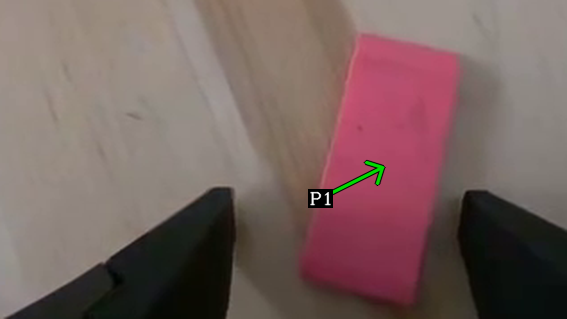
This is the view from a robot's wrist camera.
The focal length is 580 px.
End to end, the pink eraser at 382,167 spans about 1.9 in.
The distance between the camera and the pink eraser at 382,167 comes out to 4.1 in.
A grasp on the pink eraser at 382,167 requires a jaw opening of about 0.8 in.
